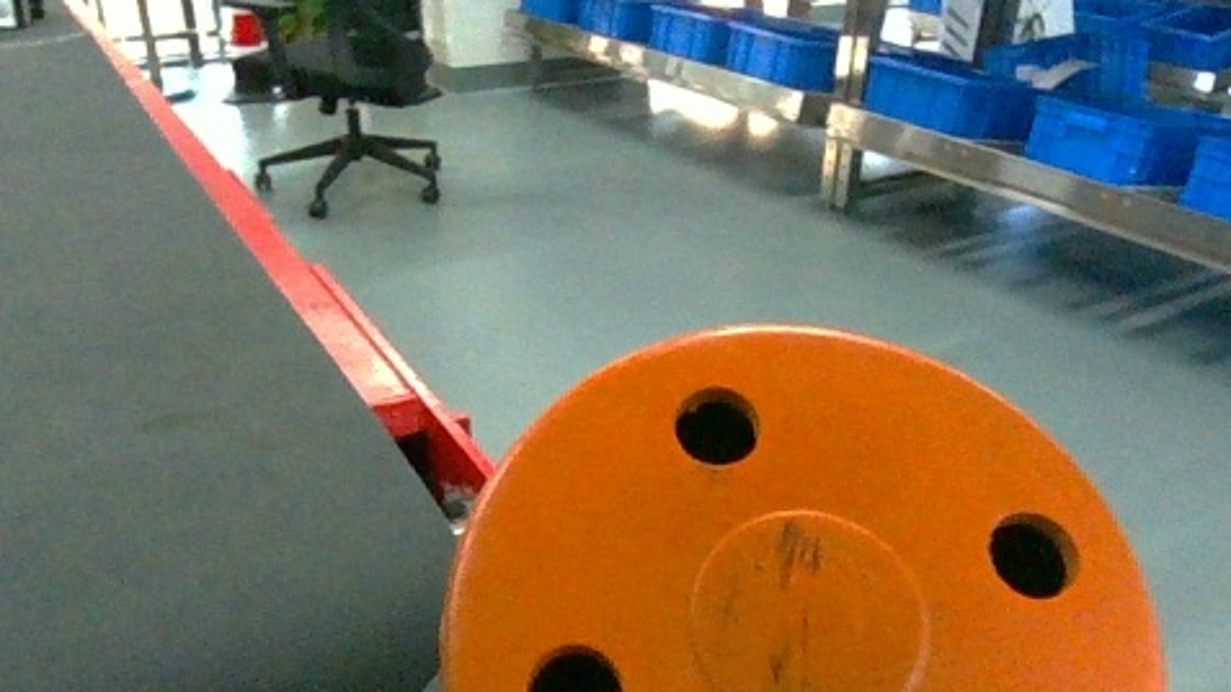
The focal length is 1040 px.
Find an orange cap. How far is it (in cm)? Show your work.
Location: (806, 664)
Edge pixels: (447, 680), (1162, 680)
Apparent span = 1162 - 447 = 715 px
Physical span: about 4.5 cm
Depth = focal length * physical span / apparent span = 1040 * 4.5 / 715 = 6.5 cm
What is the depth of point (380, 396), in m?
0.597
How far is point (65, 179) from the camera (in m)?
0.933
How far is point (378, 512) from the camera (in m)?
0.503
